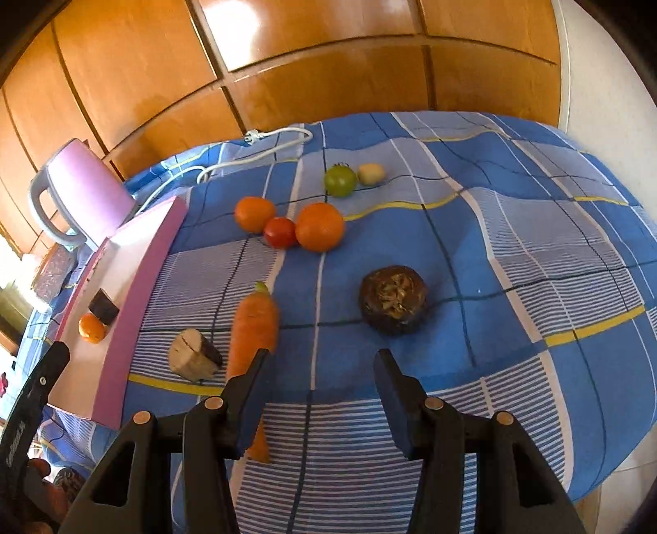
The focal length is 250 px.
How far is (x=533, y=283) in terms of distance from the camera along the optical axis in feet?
0.426

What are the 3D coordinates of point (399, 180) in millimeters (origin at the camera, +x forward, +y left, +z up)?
(235, -78, 109)

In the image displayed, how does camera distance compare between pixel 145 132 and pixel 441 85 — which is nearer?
pixel 441 85

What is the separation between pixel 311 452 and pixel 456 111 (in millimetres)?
560

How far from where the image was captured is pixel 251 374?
9.1cm

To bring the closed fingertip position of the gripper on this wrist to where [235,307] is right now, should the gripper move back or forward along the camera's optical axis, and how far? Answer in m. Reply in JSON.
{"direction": "forward", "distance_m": 0.054}

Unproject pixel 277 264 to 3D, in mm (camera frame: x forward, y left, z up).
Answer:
(203, 37, 18)

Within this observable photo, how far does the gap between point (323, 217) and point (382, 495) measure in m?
0.180

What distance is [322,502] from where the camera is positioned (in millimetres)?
89

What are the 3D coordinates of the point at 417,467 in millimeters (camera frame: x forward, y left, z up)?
(91, -45, -85)

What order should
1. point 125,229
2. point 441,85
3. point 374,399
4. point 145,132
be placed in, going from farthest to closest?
point 145,132
point 441,85
point 125,229
point 374,399

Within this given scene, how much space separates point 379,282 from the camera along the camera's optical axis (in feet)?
0.466

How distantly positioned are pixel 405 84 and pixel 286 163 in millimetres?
302

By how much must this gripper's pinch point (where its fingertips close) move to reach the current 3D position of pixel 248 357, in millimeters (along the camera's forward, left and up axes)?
(1, 42, -2)

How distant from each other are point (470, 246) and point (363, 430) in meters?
0.141

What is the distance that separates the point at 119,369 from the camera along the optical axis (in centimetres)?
15.5

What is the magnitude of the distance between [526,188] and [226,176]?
39.5 cm

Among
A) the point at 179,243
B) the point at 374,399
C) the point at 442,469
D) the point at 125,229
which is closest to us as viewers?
the point at 442,469

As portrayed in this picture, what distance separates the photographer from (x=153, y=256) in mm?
230

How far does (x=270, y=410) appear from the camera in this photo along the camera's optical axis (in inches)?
5.08

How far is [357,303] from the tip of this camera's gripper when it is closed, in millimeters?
46

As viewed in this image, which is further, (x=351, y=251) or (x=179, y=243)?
(x=179, y=243)

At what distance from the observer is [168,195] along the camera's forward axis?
1.178ft

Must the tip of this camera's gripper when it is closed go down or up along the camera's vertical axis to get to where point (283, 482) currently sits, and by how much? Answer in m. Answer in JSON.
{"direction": "down", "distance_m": 0.064}

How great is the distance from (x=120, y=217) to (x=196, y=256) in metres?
0.309

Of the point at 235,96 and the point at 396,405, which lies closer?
the point at 396,405

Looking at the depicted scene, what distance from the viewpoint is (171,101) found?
1.149 ft
